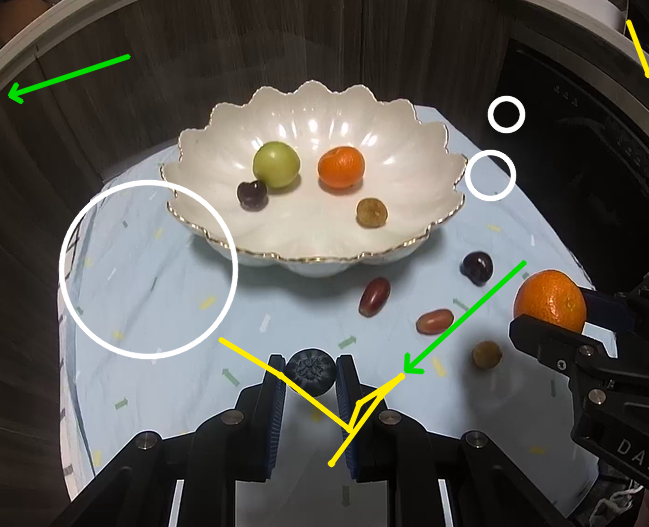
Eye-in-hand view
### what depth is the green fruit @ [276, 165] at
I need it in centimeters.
26.4 cm

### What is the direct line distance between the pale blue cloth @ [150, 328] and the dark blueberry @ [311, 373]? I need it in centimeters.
17.4 cm

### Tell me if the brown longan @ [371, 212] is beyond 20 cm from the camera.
Yes

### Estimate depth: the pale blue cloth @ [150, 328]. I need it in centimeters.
20.9 cm

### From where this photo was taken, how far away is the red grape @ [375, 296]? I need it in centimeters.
21.8 cm

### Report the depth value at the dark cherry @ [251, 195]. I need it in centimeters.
26.7 cm

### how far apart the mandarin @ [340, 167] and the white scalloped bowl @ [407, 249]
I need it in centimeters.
12.2 cm

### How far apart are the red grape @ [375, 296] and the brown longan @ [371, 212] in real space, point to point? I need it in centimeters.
7.7 cm

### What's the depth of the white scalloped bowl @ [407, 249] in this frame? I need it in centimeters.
18.6 cm

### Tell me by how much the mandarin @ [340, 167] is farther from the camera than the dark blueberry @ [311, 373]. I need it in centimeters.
15.5 cm

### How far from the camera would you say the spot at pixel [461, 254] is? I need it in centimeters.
25.4 cm

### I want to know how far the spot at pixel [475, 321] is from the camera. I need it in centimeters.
21.6 cm

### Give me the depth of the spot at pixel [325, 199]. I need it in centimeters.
28.8 cm

